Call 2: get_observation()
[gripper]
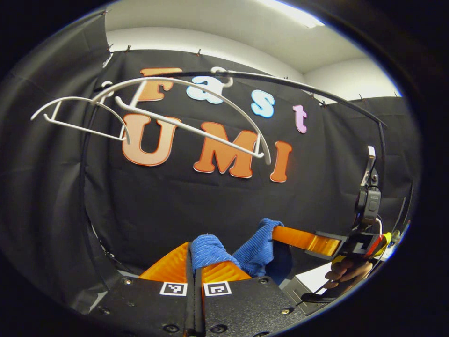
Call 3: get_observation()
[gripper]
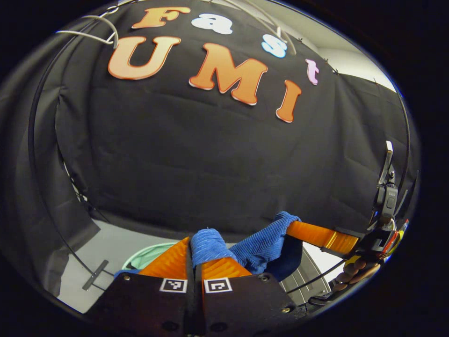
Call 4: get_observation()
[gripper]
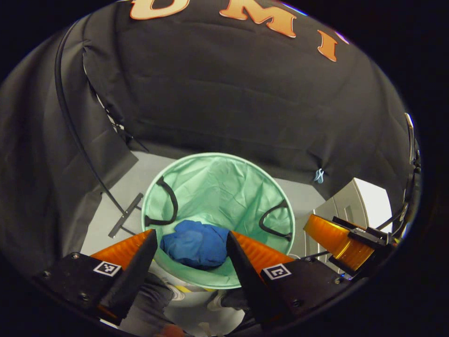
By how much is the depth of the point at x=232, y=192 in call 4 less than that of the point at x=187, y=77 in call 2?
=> 249 mm
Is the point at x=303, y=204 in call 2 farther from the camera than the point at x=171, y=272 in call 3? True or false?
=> true
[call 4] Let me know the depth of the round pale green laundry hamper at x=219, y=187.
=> 493 mm
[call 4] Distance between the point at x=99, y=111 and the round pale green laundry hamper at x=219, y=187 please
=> 735 mm
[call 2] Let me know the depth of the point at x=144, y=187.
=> 693 mm
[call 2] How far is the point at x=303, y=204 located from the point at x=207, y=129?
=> 917 mm
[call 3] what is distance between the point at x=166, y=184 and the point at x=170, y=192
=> 62 mm
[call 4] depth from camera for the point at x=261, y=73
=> 524 mm
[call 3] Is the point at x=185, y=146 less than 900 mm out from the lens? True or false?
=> true
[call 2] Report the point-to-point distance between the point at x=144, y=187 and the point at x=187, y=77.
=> 785 mm
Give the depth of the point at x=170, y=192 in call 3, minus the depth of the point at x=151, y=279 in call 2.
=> 709 mm
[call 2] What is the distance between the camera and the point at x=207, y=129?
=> 766 mm
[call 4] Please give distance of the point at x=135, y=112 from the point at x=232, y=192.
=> 689 mm
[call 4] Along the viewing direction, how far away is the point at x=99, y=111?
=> 509 mm
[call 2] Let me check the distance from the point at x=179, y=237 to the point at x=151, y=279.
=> 852 mm
